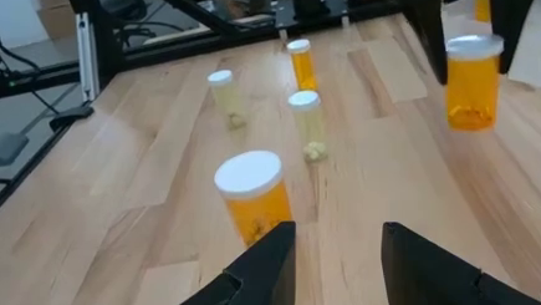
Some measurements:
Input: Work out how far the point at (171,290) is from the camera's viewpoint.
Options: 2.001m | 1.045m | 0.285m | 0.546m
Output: 0.285m
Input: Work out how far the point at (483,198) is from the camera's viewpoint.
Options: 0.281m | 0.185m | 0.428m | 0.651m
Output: 0.281m
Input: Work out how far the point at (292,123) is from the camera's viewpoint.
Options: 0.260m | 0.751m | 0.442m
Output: 0.442m
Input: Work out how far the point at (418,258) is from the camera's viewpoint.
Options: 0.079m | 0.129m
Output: 0.079m
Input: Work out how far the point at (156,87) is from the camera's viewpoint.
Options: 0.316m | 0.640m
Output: 0.640m
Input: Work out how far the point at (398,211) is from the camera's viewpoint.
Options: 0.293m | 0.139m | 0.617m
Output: 0.293m
